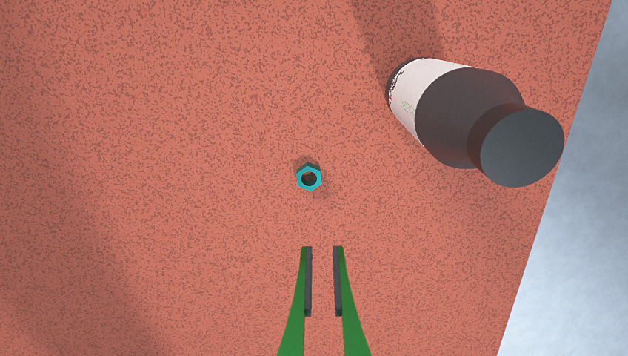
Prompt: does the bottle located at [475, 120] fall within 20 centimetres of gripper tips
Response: Yes.

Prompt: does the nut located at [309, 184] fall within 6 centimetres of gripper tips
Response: No.

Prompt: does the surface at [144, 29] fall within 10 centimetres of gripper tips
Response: No.

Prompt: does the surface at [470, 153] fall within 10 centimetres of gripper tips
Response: Yes.

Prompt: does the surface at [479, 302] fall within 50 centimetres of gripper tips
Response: Yes.

